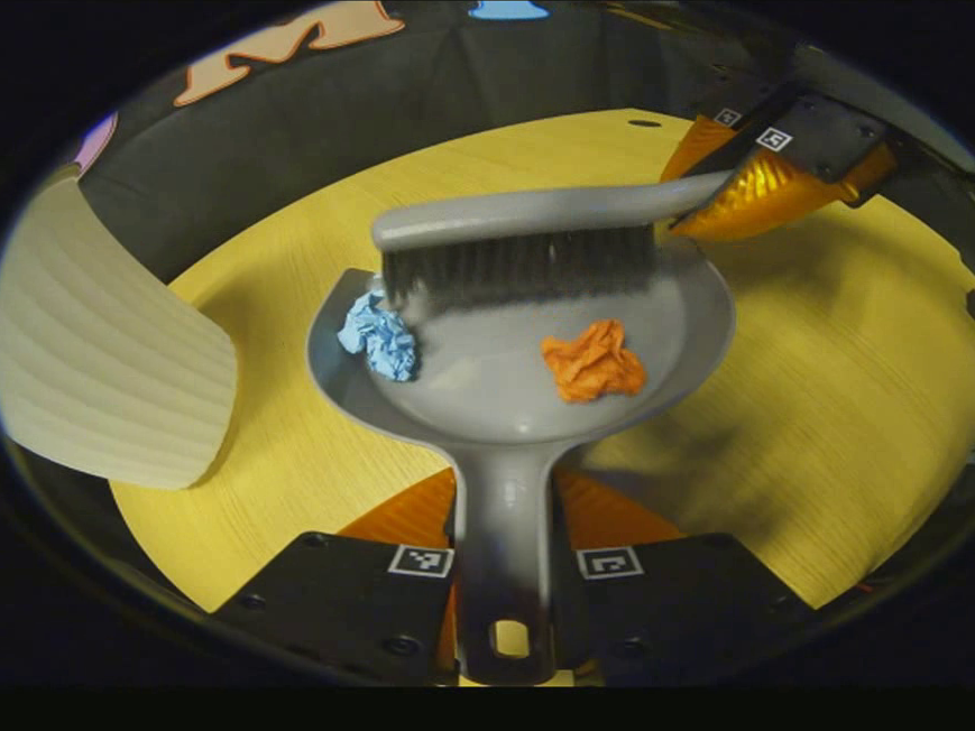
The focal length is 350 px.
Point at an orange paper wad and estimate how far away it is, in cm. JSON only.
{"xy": [594, 360], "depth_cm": 16.6}
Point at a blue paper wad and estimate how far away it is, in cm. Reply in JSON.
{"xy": [379, 335], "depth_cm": 18.1}
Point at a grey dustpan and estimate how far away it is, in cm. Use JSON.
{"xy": [517, 389], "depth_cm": 17.4}
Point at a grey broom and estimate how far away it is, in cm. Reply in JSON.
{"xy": [530, 214], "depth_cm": 13.0}
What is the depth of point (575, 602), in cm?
5.5
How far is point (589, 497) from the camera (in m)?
0.110
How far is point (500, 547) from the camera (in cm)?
9.7
